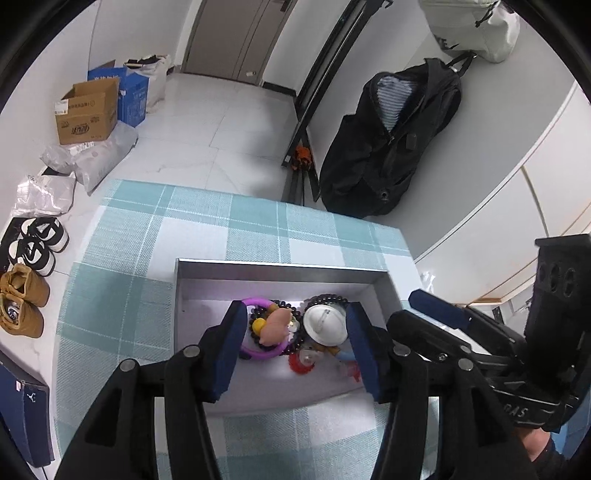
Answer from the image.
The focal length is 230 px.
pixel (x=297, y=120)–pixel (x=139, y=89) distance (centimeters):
119.5
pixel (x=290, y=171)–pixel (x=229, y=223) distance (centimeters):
89.5
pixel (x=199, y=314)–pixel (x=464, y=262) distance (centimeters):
62.8
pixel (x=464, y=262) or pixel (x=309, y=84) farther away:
pixel (x=309, y=84)
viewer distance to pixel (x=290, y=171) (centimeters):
106.3
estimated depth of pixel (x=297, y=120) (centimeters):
157.6
